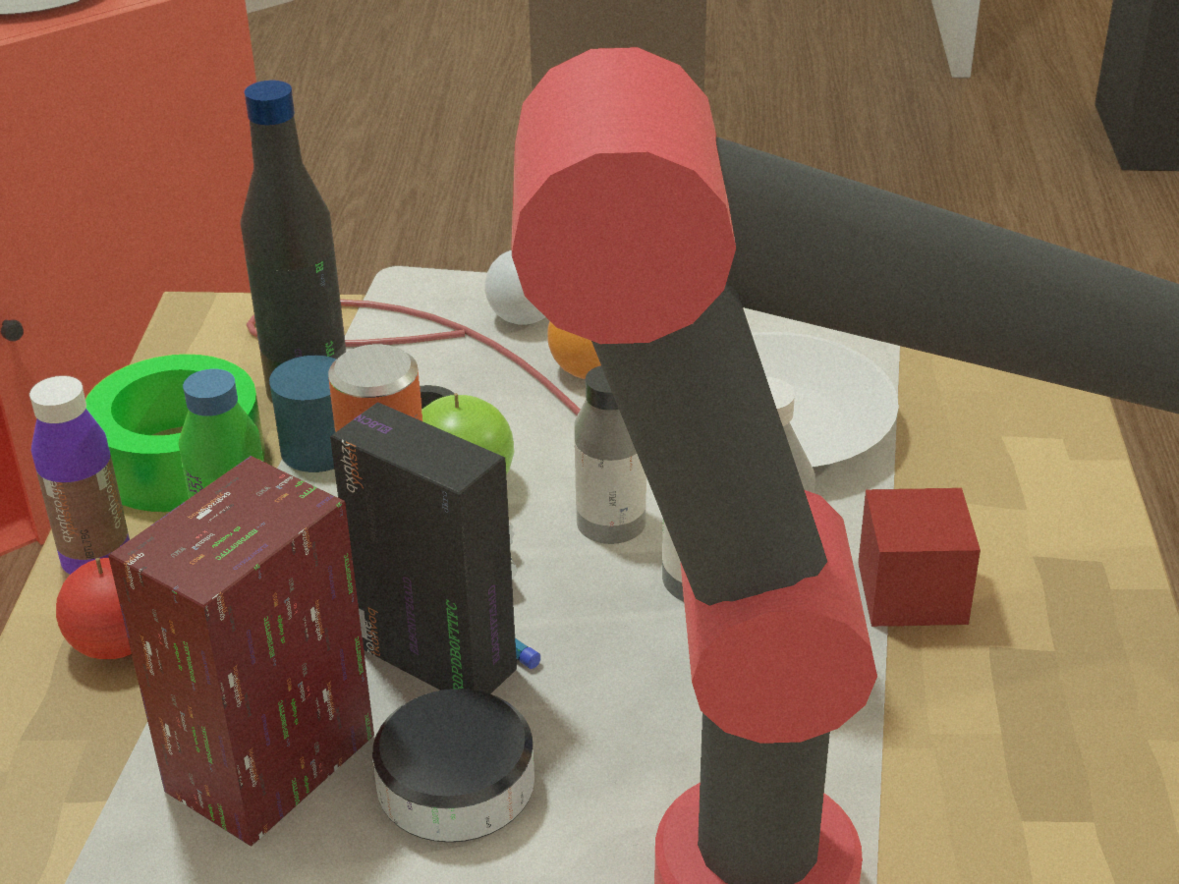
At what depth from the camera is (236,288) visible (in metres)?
2.35

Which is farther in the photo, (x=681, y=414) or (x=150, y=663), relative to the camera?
(x=150, y=663)

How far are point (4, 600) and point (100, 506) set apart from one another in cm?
132.4

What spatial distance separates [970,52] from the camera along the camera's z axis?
11.407 ft

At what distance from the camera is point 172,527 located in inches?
33.29

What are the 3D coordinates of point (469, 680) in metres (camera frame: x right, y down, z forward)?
(-0.068, 0.134, 0.967)

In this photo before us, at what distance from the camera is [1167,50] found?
3040mm

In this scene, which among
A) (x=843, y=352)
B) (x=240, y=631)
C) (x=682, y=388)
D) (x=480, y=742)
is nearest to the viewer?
(x=682, y=388)

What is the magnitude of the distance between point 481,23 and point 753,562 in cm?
323.1

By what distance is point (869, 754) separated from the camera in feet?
3.10

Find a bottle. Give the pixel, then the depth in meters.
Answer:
(287, 240), 1.132 meters

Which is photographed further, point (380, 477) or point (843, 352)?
point (843, 352)

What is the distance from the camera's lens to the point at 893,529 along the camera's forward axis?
1010mm

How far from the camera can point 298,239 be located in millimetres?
1134

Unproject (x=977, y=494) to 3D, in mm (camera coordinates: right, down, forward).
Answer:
(254, 34, 1130)

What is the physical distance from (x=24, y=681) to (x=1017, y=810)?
1.857ft

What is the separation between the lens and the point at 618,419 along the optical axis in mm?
1044

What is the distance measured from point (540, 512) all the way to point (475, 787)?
271mm
